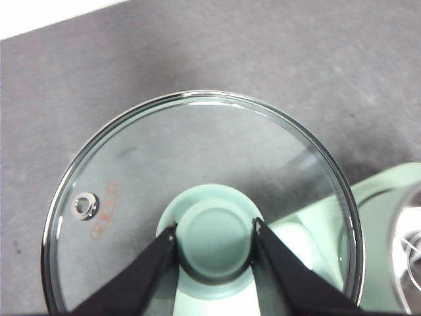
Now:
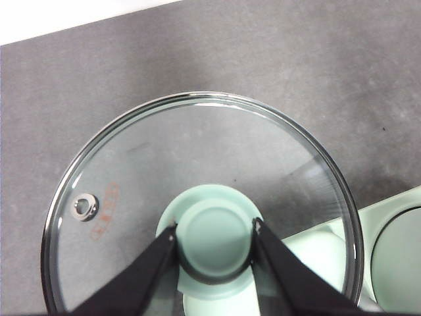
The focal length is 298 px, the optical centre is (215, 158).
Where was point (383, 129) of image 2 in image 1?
[351, 115]
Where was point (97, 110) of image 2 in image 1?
[58, 115]
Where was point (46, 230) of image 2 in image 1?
moved
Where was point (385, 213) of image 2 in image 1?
hidden
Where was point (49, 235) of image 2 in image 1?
moved
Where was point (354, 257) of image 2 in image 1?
moved
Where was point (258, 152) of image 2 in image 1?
[227, 147]
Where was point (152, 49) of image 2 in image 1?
[112, 48]
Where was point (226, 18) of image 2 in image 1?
[188, 12]
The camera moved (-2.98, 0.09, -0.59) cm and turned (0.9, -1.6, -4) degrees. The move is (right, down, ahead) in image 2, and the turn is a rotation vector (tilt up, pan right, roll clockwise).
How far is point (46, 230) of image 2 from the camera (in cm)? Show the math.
In image 1: it moved, so can't triangulate
Depth by eye ≈ 14.2 cm
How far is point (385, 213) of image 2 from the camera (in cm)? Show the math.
In image 1: hidden, so can't triangulate
Depth by eye ≈ 32.8 cm
